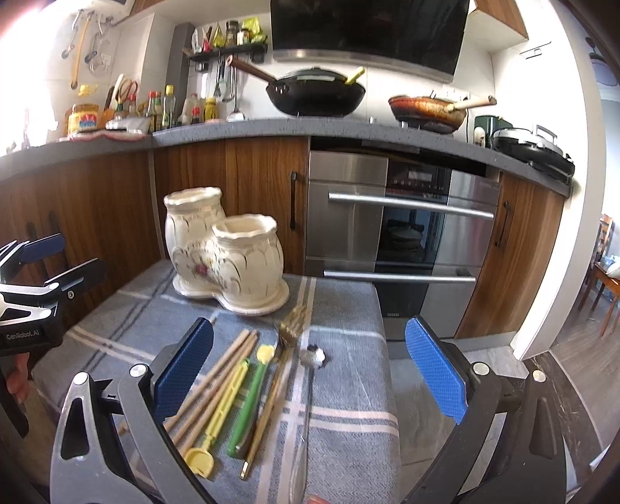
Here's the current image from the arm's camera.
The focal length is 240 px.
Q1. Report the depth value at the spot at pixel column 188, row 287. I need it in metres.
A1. The depth is 0.314 metres.

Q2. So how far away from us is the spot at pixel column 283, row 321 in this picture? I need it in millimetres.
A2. About 301 millimetres from the camera.

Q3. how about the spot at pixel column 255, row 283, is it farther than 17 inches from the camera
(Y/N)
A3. N

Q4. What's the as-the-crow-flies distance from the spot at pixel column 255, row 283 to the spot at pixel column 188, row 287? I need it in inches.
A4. ~4.7 inches

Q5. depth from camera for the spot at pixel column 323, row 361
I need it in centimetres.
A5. 24.0 centimetres.

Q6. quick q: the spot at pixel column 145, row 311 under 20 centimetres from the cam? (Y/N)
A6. N

